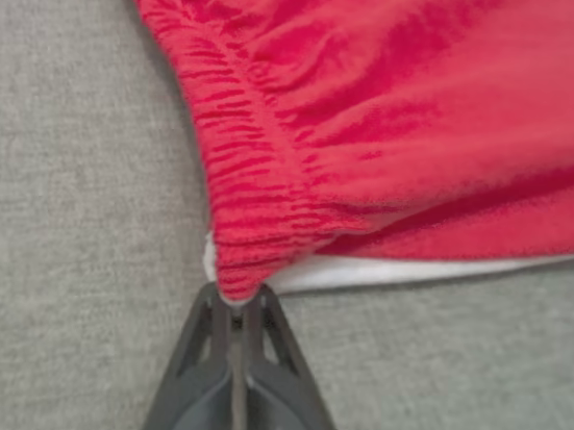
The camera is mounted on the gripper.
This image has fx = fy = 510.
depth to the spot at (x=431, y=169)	5 in
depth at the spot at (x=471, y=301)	5 in
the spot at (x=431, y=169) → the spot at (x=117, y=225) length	3 in
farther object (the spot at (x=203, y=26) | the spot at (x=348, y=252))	the spot at (x=203, y=26)
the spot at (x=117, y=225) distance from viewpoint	4 in
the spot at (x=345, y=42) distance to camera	6 in
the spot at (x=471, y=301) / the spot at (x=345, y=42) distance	3 in
